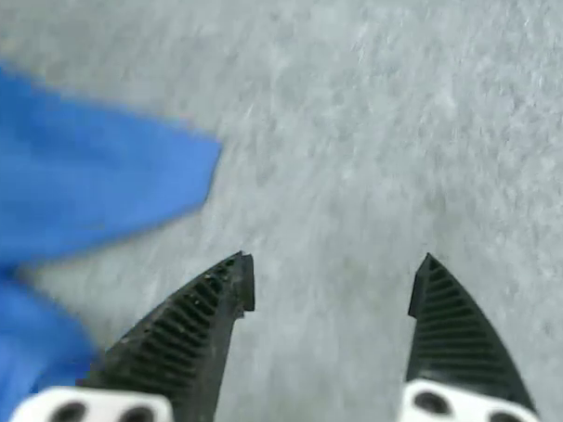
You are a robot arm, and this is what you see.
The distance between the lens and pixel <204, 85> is 8.1 inches.
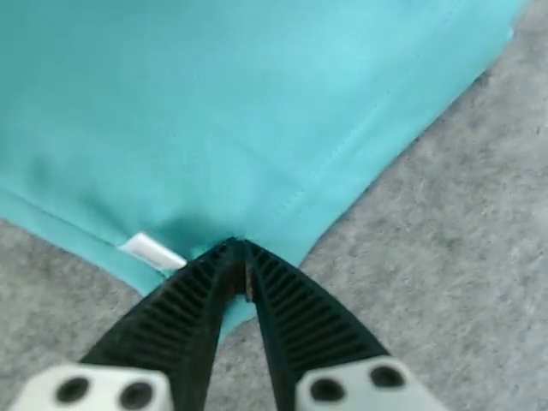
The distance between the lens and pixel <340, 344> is 3.4 inches.
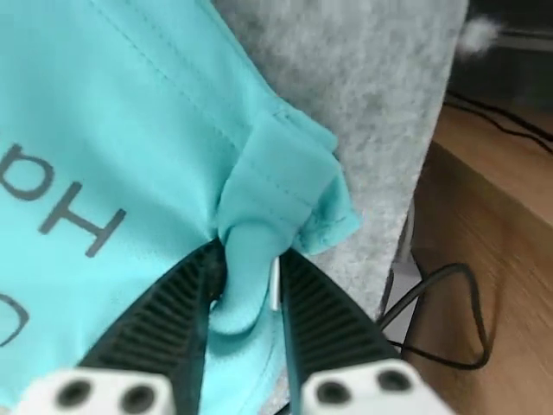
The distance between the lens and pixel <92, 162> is 4.8 inches.
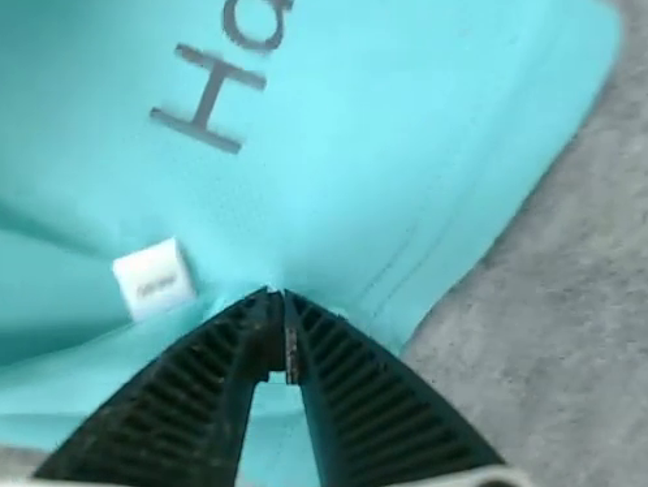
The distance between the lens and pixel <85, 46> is 5.0 inches.
